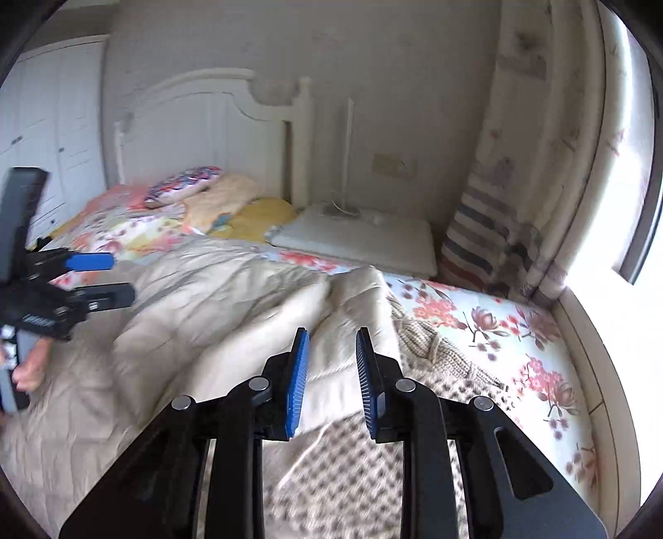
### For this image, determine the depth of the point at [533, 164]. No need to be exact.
~46 centimetres.

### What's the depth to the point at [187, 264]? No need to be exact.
~33 centimetres.

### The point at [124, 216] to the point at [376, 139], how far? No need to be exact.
~91 centimetres.

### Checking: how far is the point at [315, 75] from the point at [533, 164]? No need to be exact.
~87 centimetres.

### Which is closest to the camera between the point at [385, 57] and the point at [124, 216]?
The point at [124, 216].

